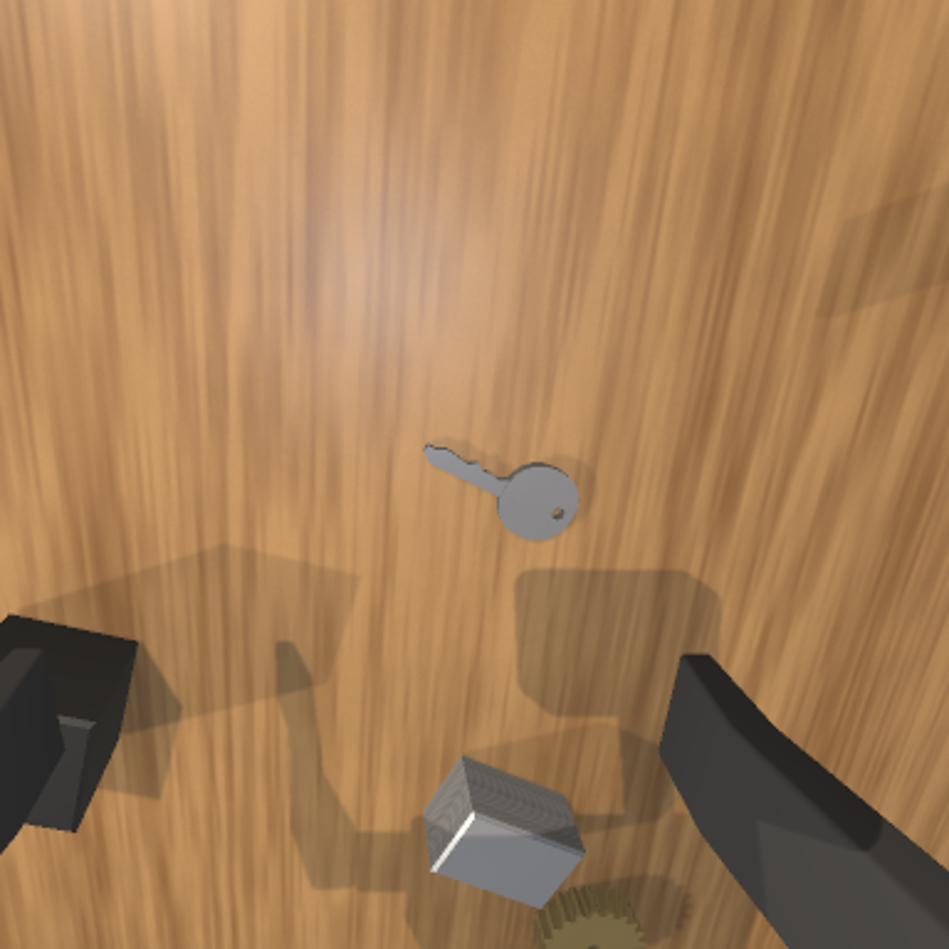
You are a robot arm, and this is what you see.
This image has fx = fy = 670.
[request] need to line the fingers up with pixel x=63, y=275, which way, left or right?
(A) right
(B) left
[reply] B
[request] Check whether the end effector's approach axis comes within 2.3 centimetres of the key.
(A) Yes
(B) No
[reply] B
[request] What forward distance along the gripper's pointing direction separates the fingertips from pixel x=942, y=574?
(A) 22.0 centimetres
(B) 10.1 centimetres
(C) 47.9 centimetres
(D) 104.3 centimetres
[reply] B
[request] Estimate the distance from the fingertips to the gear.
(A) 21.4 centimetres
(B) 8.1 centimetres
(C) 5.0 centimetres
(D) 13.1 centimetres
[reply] A
